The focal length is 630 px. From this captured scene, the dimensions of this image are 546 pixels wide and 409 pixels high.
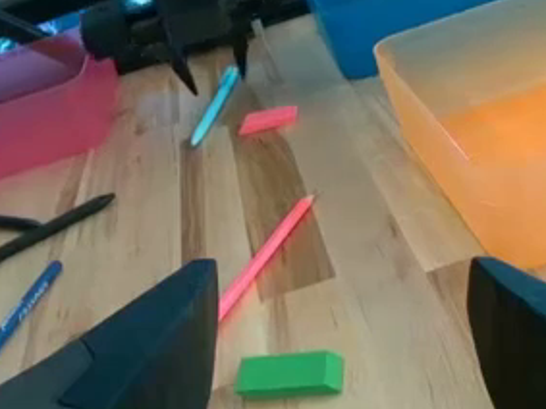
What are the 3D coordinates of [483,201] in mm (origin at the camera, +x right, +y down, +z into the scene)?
(97, -2, 286)

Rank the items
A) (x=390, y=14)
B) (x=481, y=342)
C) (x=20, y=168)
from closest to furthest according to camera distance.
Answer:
(x=481, y=342) < (x=390, y=14) < (x=20, y=168)

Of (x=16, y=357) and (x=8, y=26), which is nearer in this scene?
(x=16, y=357)

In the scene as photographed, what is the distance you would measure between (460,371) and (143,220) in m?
0.256

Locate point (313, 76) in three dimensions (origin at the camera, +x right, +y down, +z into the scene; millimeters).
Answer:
(38, -119, 572)

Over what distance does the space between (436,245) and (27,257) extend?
288 mm

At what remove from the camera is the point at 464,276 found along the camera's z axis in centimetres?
31.6

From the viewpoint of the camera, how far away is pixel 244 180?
0.455 metres

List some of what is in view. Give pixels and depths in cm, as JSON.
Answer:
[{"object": "pink eraser", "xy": [265, 120], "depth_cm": 51.4}]

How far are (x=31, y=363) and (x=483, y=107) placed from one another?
1.110 feet

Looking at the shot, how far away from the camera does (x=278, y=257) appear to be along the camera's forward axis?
373mm

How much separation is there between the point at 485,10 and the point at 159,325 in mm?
406

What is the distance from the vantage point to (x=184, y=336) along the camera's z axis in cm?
8.3

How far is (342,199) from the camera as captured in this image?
0.402 metres

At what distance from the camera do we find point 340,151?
1.473 ft

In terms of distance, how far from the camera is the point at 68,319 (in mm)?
383

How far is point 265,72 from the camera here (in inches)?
24.15

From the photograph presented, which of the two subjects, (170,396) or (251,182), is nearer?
(170,396)
